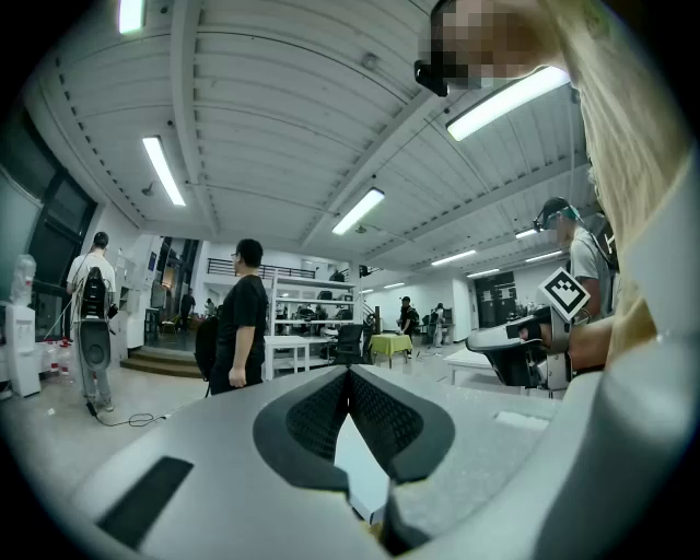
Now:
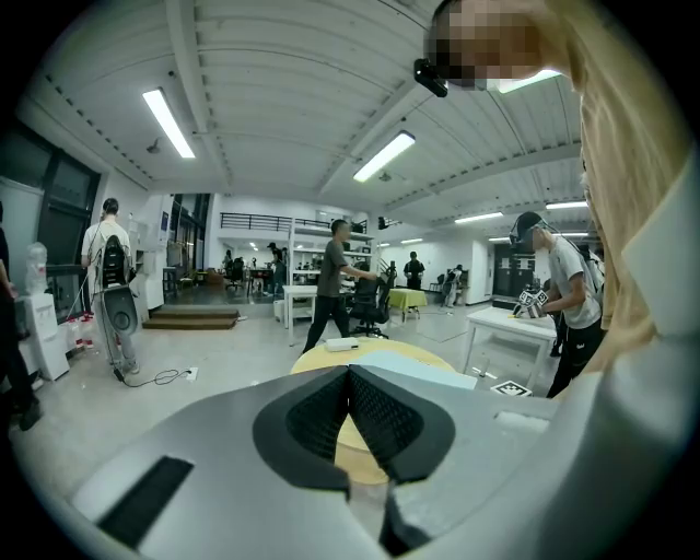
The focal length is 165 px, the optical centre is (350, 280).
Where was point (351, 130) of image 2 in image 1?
[328, 188]
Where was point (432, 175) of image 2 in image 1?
[405, 224]
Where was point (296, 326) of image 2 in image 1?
[278, 378]
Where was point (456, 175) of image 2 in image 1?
[427, 222]
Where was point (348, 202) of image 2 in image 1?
[330, 253]
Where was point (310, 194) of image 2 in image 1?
[294, 245]
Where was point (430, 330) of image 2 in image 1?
[420, 372]
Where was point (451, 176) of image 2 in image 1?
[422, 223]
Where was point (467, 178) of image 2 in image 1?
[438, 223]
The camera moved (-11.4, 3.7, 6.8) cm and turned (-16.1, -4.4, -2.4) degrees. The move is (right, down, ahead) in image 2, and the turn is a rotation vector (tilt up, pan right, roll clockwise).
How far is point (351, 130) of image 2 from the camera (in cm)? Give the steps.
Match in image 1: (328, 188)
Lens distortion: too large to triangulate
Depth by eye ≈ 184.9 cm
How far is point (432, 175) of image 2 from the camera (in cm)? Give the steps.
Match in image 1: (405, 224)
Lens distortion: too large to triangulate
Depth by eye ≈ 278.5 cm
